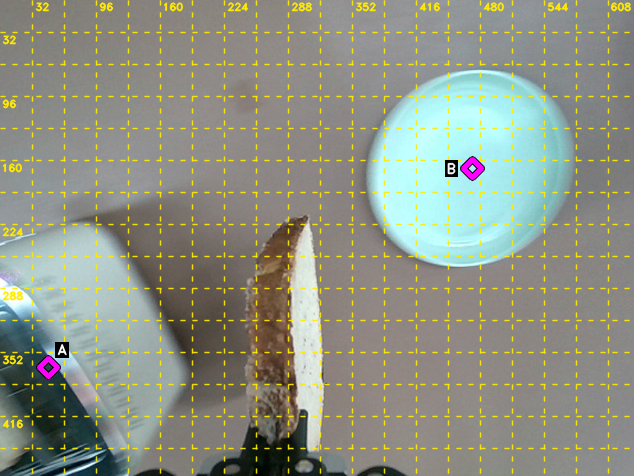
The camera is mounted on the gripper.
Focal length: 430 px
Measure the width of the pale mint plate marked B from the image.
About 8.7 in
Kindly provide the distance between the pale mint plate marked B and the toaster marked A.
About 17.7 in
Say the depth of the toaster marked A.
About 14.2 in
